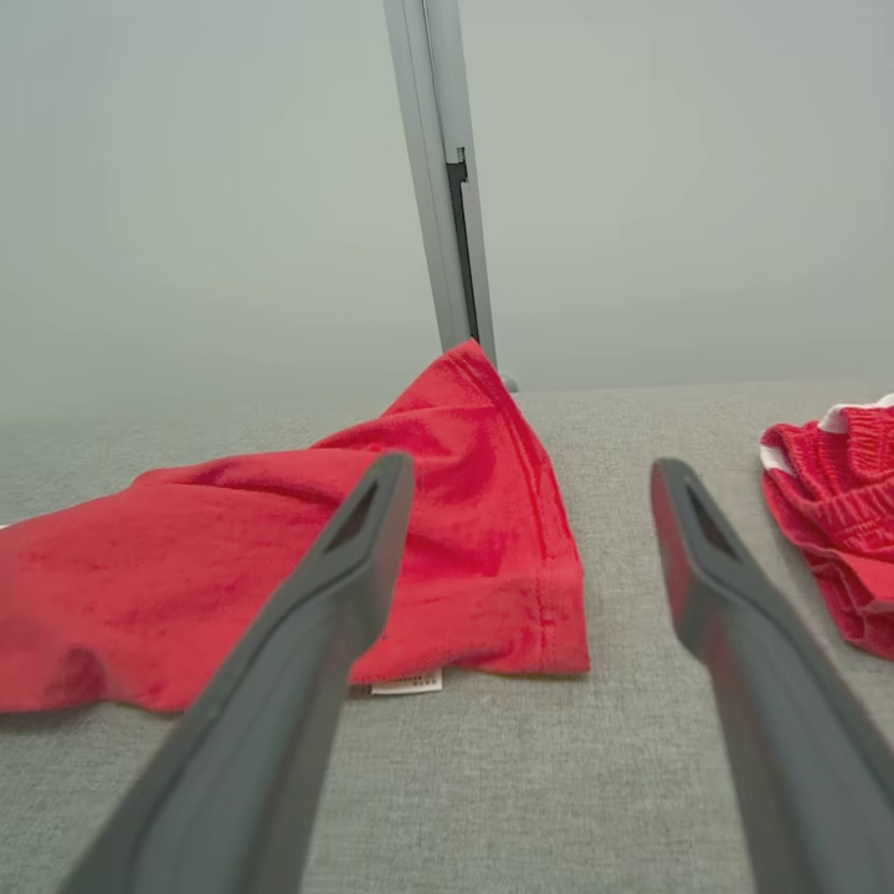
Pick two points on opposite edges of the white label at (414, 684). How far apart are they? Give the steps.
Real span ≈ 2.5 cm
Edge pixels: (373, 695), (441, 678)
Span in the image = √((441 - 373)² + (695 - 678)²) = 70 px
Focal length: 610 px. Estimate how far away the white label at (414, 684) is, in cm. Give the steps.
Distance from the camera = focal length × real span / span in the image = 610 × 2.5 / 70 = 21.8 cm
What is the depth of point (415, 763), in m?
0.198
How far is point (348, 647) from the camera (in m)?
0.078
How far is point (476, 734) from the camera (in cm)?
20.5
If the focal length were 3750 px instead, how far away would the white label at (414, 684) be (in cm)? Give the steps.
Distance from the camera = focal length × real span / span in the image = 3750 × 2.5 / 70 = 133.9 cm
